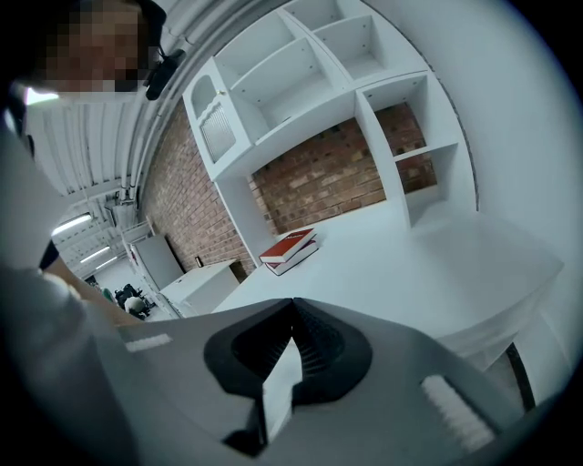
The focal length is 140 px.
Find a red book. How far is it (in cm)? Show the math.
Position in the image: (292, 243)
Edges: (267, 262), (313, 229)
Size in pixels = sqrt((313 - 267)**2 + (262 - 229)**2) = 57 px
Actual size ~ 25.6 cm
Distance from the camera = focal length * actual size / size in pixels = 140 * 25.6 / 57 = 62.9 cm
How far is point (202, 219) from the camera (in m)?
1.212
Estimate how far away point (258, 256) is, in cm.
71.2
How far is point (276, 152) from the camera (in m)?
0.618
